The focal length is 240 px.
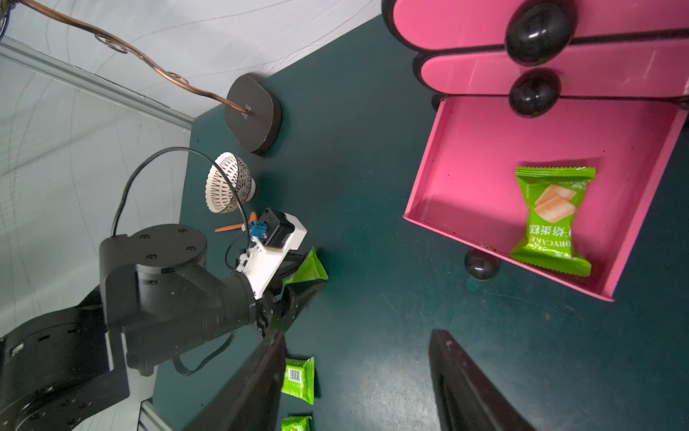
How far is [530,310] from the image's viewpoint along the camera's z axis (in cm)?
22.9

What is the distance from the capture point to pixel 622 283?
0.657 feet

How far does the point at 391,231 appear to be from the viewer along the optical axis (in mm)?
322

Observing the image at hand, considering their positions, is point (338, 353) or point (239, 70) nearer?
point (338, 353)

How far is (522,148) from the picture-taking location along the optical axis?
9.61 inches

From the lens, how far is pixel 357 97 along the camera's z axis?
1.302 feet

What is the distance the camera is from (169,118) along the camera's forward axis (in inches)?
26.67

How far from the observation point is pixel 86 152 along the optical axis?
56.5 cm

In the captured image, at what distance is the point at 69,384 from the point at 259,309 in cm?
15.1

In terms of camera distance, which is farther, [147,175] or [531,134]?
[147,175]

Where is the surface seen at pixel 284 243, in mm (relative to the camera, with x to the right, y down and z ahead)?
(-80, 37, 290)

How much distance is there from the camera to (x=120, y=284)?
18.9cm

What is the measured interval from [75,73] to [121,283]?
25.52 inches

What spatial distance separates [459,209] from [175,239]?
0.937ft

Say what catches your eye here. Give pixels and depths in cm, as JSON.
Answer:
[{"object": "bottom pink drawer", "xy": [465, 168], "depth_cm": 27.1}]

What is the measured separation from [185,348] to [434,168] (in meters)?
0.313

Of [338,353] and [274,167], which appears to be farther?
[274,167]

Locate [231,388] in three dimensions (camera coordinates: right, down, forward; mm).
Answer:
(-37, 51, 74)
